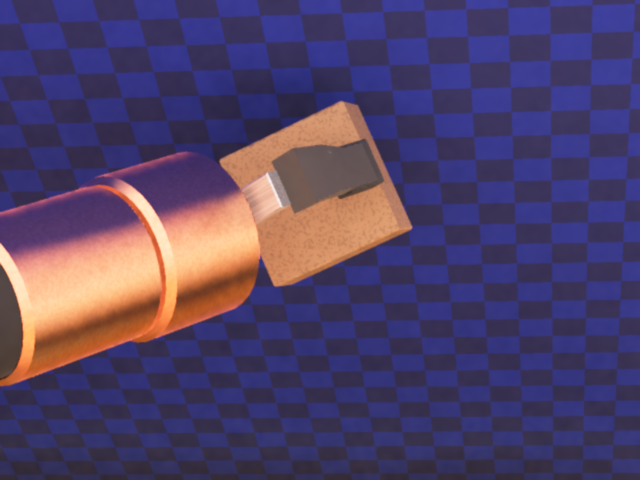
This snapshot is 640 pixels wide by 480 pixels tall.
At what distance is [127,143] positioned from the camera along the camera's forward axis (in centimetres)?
90.4

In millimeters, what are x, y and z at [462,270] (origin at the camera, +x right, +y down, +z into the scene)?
(75, 16, 980)

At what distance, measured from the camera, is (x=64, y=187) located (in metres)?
0.937

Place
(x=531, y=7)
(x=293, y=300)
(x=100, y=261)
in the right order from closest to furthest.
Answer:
(x=100, y=261) < (x=531, y=7) < (x=293, y=300)

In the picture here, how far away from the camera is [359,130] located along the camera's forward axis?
832 millimetres

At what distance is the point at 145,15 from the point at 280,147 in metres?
0.084

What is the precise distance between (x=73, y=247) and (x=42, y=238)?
0.041 feet

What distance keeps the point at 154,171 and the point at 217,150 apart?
0.142m

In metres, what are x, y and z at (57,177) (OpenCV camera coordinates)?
(-0.132, -0.031, 0.930)

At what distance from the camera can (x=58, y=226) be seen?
2.363 ft

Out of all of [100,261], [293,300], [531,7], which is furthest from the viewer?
[293,300]

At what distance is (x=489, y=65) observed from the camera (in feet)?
2.760

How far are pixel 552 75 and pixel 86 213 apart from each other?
23.7 cm

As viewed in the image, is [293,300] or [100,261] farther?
[293,300]

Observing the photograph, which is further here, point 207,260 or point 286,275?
point 286,275

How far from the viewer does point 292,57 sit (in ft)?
2.768

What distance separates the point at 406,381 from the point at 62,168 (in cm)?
26.4

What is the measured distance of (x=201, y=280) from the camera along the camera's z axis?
754mm

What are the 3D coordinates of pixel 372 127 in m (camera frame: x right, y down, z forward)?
(0.025, -0.054, 0.883)

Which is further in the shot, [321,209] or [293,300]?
[293,300]

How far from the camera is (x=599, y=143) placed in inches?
34.81

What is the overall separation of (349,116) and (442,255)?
6.53 inches

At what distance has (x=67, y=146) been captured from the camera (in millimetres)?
908
